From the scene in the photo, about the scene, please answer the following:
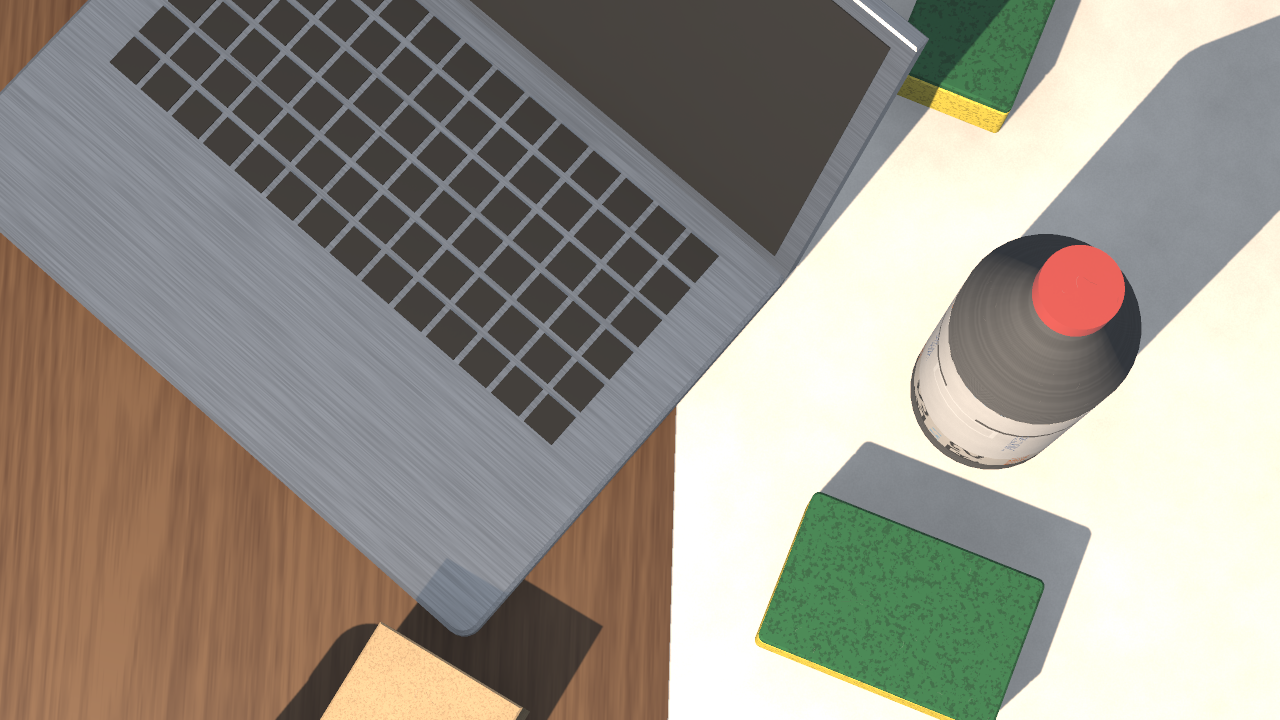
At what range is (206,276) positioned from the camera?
99.3cm

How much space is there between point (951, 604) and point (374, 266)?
0.948 feet

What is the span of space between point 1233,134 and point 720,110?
0.25 metres

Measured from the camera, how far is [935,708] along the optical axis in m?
0.93

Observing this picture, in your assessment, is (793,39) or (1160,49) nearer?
(793,39)

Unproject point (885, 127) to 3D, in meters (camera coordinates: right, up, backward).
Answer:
(0.110, 0.104, -1.018)

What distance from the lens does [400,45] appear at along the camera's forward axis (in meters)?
1.01

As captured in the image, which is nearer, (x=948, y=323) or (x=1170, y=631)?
(x=948, y=323)

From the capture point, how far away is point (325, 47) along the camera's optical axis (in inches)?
39.81

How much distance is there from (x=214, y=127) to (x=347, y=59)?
6.6 cm

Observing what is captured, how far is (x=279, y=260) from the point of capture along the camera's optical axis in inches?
39.16

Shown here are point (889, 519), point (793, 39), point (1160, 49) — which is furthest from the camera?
point (1160, 49)

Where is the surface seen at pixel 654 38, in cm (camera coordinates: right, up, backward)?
(0.6, 13.2, -92.7)

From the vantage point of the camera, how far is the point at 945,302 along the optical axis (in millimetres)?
1003

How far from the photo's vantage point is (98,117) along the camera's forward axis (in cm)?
100.7

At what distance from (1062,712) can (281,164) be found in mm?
416

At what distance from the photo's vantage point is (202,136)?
100.5 cm
